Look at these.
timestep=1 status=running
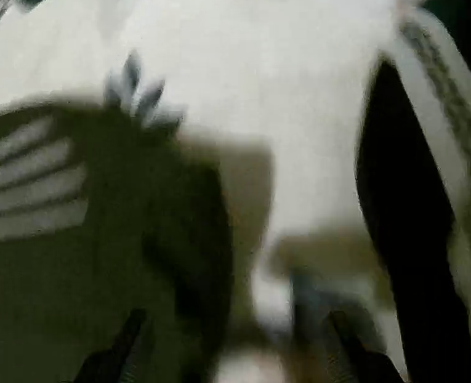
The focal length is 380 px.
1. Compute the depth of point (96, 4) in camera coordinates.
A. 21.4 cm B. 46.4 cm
A
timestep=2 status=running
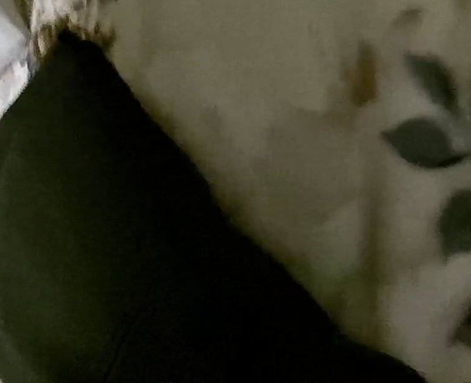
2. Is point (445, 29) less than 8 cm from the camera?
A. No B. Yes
A
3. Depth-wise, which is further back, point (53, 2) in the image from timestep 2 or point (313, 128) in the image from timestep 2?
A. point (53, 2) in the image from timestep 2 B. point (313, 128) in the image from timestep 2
A
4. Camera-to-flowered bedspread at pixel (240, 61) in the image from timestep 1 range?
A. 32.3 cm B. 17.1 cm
B
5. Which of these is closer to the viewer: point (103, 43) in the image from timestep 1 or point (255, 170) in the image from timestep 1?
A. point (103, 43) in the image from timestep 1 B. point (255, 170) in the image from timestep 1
B
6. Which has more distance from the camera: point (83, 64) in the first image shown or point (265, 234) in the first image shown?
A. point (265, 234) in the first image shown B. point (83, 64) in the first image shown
B
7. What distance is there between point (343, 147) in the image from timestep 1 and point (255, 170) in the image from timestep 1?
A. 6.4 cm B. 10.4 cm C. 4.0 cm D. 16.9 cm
C
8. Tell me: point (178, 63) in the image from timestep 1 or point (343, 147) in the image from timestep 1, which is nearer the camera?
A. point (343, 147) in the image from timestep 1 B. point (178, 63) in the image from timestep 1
A
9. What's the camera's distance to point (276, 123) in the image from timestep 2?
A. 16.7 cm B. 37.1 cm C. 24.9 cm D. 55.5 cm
A
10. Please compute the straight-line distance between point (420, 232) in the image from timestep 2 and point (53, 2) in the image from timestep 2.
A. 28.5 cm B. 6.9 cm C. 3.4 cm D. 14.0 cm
A
